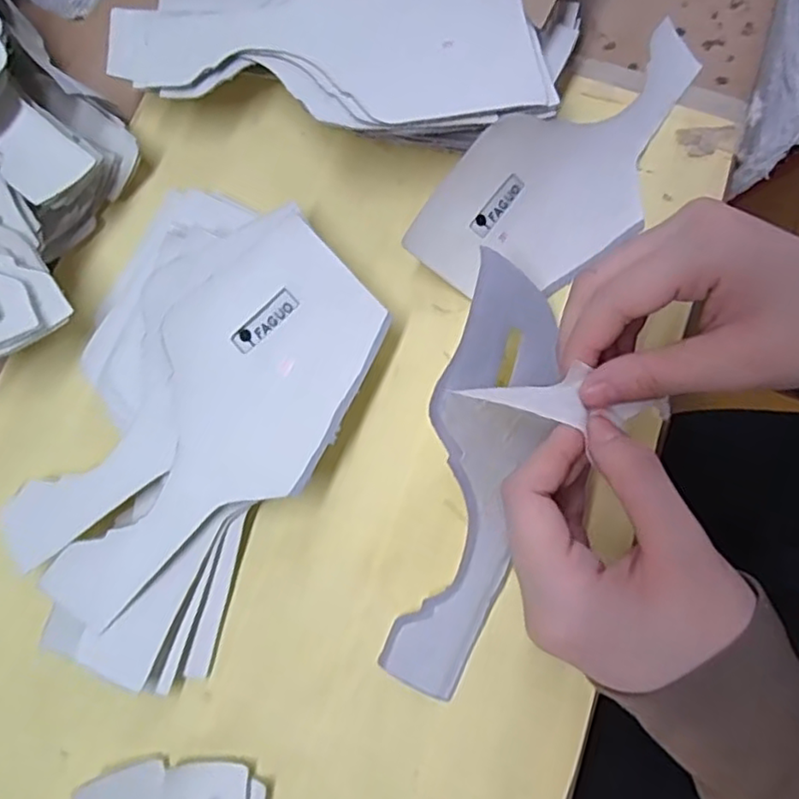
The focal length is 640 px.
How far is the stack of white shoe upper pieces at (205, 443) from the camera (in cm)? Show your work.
Opposite edges: (299, 212), (74, 661)
Actual span ≈ 23.3 cm
Span in the image = √((299 − 74)² + (661 − 212)²) = 502 px
Depth = focal length × actual span / span in the image = 640 × 23.3 / 502 = 29.7 cm
